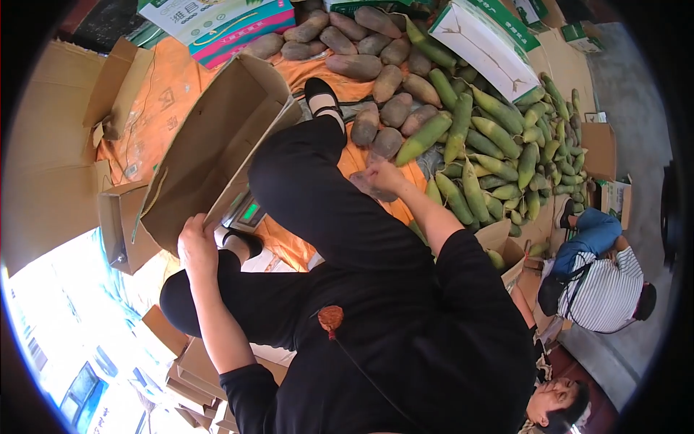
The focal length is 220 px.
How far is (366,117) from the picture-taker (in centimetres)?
58.7

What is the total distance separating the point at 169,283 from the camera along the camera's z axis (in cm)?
31.9

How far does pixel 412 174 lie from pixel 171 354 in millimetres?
1344

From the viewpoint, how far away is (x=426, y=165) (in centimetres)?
69.8

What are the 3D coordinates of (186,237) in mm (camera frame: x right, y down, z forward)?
(-242, 34, 285)

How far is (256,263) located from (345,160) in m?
0.472

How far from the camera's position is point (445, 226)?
0.346 meters

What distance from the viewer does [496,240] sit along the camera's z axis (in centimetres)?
73.5

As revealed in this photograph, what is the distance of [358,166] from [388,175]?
0.236 metres

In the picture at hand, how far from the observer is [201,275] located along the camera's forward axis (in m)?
0.281

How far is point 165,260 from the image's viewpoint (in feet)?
2.303

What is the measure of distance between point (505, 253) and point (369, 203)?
0.782 m

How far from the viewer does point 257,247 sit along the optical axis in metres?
0.676

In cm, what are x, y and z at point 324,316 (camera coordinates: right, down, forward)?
(-2.2, 13.7, 27.9)

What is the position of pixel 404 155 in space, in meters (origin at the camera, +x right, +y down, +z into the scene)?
(0.198, -0.188, 0.653)

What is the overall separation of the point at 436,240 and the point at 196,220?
0.408m

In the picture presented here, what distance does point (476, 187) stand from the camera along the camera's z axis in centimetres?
61.8
